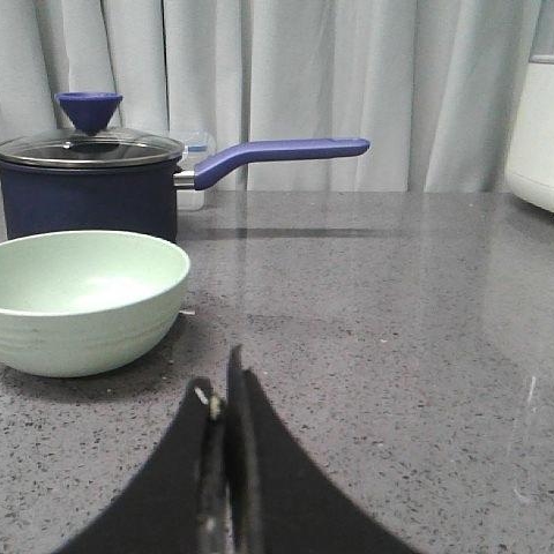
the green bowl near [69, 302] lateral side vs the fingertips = Left.
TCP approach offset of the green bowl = 25.2 centimetres.
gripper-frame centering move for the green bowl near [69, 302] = Left 10.2 centimetres / down 8.9 centimetres.
